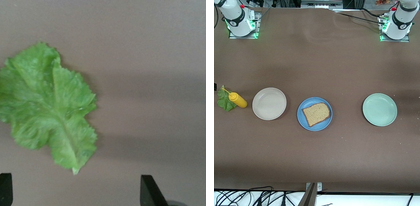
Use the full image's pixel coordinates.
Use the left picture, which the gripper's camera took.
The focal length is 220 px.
**Question:** I'd like to know the width of the lettuce at 46,110.
**Answer:** 0.108 metres

**Question:** Tell me the actual length of the lettuce at 46,110.
**Answer:** 0.153 metres

